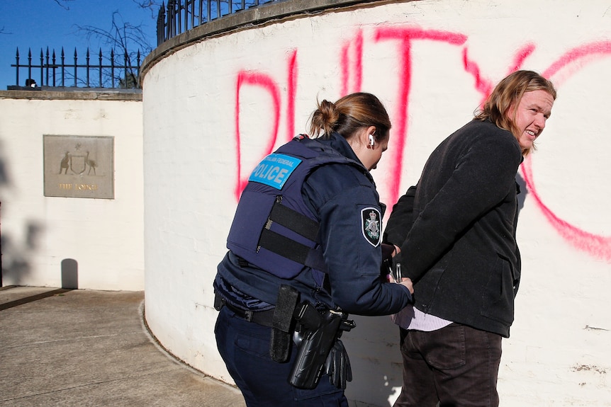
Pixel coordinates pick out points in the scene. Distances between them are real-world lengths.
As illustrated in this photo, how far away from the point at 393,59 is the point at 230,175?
1.34m

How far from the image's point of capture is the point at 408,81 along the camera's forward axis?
3.02m

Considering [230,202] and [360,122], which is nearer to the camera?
[360,122]

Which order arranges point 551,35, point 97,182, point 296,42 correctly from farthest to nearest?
1. point 97,182
2. point 296,42
3. point 551,35

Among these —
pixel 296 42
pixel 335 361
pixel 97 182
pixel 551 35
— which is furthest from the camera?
pixel 97 182

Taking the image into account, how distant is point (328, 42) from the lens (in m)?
3.21

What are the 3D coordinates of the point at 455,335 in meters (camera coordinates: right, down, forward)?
(0.52, 0.46, 1.94)

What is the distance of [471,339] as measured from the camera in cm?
192

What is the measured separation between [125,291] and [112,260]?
16.5 inches

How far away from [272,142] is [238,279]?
176cm

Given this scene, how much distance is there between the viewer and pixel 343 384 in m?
1.84

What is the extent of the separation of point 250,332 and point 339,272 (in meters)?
0.38

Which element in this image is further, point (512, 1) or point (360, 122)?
point (512, 1)

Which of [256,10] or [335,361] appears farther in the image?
[256,10]

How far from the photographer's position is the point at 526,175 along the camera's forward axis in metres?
2.81

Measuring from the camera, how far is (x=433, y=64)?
2.94 meters

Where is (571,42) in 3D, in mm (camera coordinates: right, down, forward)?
(1288, -782, 2680)

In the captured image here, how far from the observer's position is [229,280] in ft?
6.17

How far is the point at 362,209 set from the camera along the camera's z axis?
5.51ft

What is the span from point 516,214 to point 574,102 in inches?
36.4

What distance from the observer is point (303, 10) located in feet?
10.7

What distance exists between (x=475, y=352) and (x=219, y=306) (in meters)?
0.91

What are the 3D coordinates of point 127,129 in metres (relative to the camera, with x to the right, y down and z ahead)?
(-2.19, -0.91, 6.81)
